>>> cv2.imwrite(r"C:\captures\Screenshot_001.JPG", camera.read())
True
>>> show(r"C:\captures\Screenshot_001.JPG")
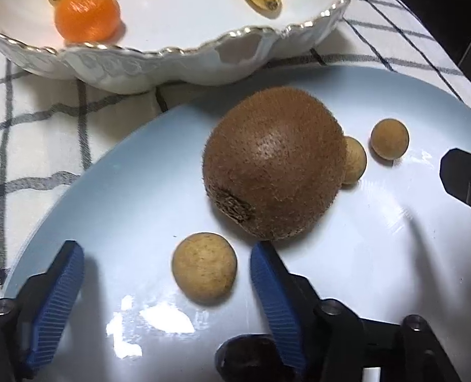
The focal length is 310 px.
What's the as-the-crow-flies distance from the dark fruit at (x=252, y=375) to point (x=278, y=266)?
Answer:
Roughly 3.9 cm.
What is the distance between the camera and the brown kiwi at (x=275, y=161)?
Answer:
Roughly 10.5 cm.
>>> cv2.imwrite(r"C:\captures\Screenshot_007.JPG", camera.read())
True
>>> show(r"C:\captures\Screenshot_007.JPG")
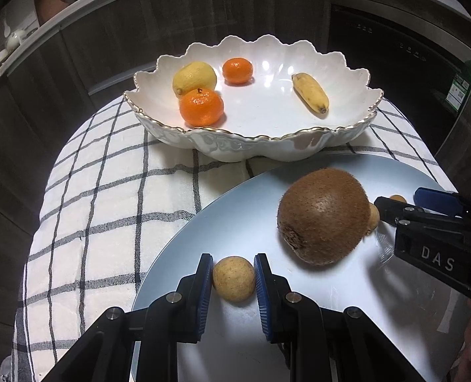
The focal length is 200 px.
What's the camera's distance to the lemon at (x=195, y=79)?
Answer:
Roughly 20.9 cm.
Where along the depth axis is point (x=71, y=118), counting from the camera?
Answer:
Roughly 65.2 cm.
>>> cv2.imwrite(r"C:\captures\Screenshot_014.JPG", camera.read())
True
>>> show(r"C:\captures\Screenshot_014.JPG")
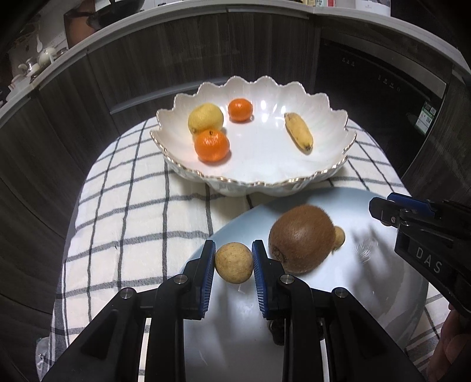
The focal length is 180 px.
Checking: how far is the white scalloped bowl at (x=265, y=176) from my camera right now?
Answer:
Roughly 23.0 cm.
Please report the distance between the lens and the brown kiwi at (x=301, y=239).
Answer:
Roughly 13.0 cm.
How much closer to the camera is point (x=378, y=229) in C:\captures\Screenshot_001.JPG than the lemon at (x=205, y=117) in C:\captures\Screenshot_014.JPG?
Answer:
9.0 cm.
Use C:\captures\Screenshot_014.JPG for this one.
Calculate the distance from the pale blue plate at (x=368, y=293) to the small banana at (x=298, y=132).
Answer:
Roughly 23.8 cm.
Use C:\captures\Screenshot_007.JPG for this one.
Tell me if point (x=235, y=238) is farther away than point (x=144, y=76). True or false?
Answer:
False.
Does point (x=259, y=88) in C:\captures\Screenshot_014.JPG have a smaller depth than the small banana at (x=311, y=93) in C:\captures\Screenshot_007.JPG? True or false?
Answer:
False.
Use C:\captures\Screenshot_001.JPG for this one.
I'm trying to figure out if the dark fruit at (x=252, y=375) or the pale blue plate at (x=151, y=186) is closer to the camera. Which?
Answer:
The dark fruit.
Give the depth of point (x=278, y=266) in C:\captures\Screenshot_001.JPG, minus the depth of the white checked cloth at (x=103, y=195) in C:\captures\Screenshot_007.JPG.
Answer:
-7.6 cm.
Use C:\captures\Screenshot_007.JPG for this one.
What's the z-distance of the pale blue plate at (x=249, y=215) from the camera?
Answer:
Roughly 14.4 cm.
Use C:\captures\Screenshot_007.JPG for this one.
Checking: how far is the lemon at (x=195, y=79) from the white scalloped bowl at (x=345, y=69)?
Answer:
Roughly 19.8 cm.
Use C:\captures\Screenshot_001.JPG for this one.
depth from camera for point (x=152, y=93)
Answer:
Roughly 18.2 cm.
